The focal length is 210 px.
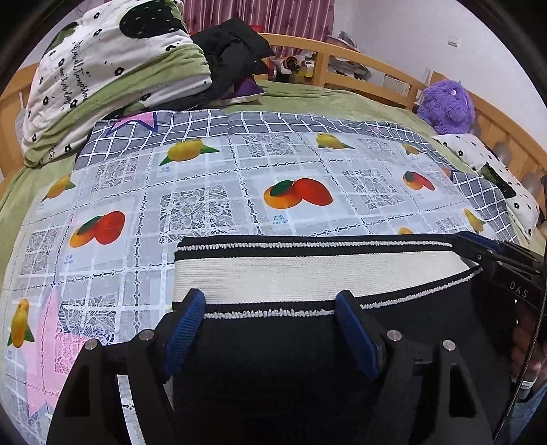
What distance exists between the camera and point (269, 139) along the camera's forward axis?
12.55 inches

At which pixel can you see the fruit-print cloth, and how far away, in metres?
(212, 205), 0.220 metres

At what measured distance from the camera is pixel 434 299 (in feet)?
0.362

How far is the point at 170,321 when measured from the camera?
0.257ft

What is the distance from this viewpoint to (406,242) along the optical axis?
13.5 centimetres

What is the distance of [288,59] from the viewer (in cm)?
125.8

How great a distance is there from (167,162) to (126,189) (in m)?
0.070

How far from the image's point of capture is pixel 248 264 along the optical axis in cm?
12.0

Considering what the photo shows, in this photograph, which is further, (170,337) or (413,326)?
(413,326)

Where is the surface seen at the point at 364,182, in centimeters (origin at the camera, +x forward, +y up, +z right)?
(28.1, 8.1, 13.9)

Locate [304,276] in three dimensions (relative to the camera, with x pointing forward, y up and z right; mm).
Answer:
(118, -22, 20)

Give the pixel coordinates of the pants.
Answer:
(291, 359)

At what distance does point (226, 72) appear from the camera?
40.9 cm

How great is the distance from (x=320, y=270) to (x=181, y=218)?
15.3 centimetres

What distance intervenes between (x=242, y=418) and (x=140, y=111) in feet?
1.758

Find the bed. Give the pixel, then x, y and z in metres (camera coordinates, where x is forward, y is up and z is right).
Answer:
(308,98), at (0.618, 0.492, 0.135)

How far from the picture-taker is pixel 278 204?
23.2 centimetres

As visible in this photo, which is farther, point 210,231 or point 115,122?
point 115,122

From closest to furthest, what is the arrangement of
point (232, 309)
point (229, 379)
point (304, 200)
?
point (229, 379), point (232, 309), point (304, 200)

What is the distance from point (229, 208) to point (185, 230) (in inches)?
2.08

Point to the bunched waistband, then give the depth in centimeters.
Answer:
(308, 270), 12.0 centimeters
